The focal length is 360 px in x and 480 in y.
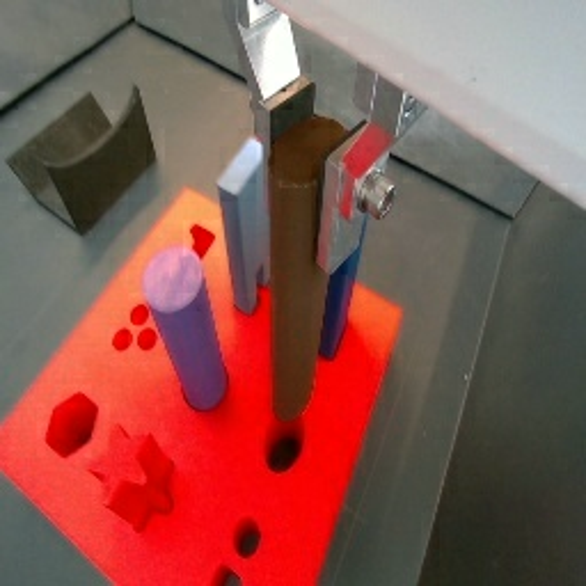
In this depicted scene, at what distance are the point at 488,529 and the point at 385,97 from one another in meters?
0.23

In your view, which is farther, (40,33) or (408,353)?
(40,33)

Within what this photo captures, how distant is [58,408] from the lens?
0.856ft

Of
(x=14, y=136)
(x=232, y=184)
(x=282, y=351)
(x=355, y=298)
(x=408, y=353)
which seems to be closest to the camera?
(x=282, y=351)

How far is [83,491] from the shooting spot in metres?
0.23

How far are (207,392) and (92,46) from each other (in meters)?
0.54

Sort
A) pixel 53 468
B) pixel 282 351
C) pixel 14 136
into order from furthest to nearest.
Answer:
pixel 14 136, pixel 53 468, pixel 282 351

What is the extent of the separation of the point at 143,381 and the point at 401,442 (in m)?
0.21

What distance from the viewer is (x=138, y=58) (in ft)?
1.83

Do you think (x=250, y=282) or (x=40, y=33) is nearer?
(x=250, y=282)

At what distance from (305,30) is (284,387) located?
0.42 meters

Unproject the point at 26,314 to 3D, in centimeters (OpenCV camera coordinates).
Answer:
(-25.7, 1.4, 35.2)

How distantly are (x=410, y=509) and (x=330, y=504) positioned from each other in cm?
8.5

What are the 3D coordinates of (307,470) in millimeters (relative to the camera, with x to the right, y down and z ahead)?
(15, 90, 244)

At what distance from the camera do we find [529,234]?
0.36 meters

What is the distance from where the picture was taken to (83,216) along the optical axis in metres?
0.39

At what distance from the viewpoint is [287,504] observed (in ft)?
0.77

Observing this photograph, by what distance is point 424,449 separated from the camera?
30.0 centimetres

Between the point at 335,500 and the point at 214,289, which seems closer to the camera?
the point at 335,500

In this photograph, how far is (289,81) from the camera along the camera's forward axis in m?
0.13

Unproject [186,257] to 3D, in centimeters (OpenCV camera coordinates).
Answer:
(-5.4, -1.6, 19.5)

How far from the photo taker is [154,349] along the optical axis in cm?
28.2
